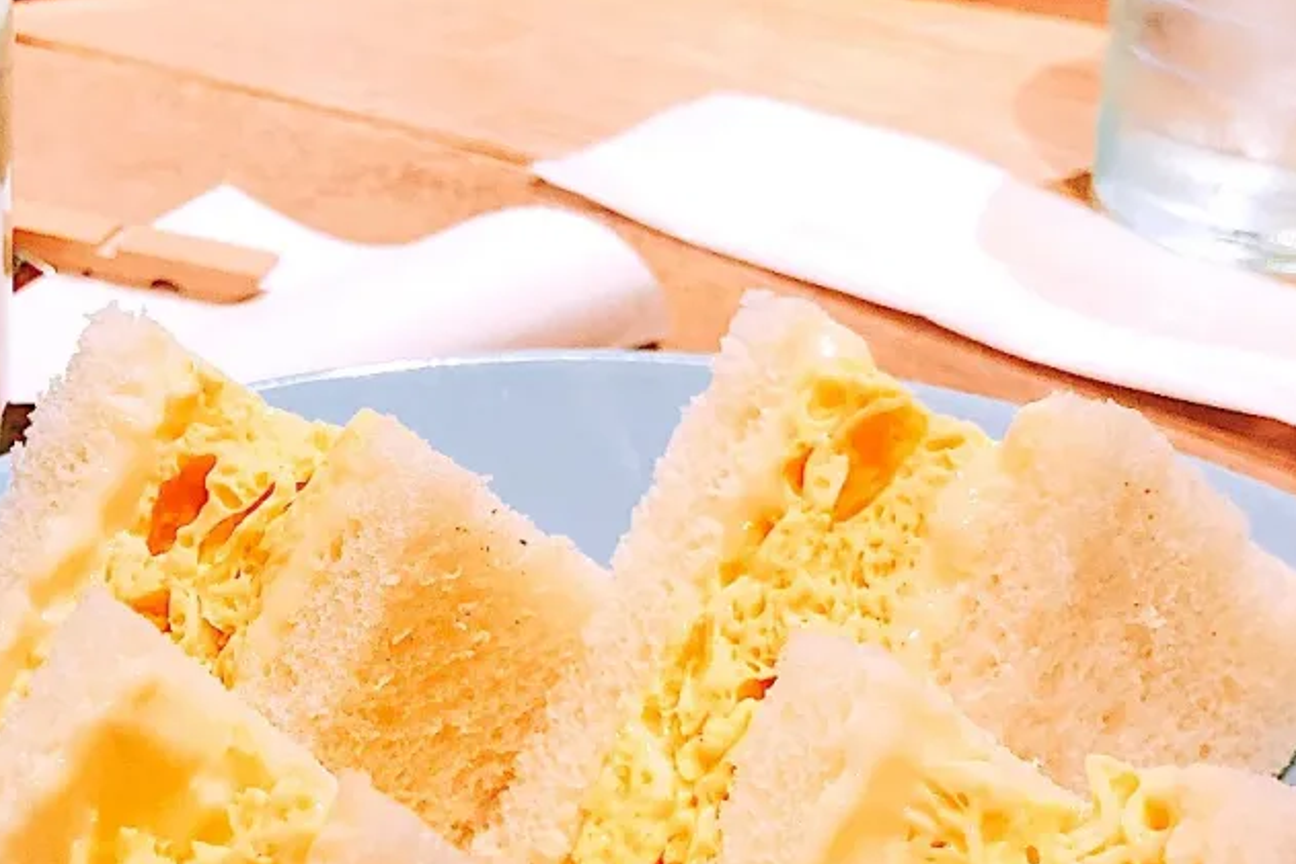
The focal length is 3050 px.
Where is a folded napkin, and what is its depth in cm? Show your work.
Location: (366, 294)
Endpoints: (9, 321), (650, 280)
Apparent span = sqrt((650 - 9)^2 + (321 - 280)^2) = 642 px
Physical span: about 9.9 cm
Distance = focal length * physical span / apparent span = 3050 * 9.9 / 642 = 47.0 cm
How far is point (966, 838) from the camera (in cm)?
34.0
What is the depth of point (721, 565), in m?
0.400
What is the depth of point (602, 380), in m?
0.433
